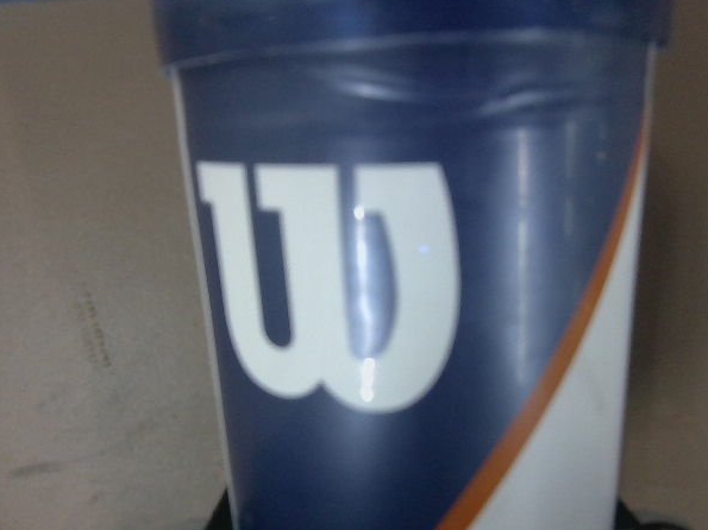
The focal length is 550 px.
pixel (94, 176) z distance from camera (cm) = 13.6
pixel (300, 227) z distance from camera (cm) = 8.8
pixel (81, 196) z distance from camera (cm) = 13.6
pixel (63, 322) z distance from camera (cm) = 14.4
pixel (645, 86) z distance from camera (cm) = 10.5
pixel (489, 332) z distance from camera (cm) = 9.0
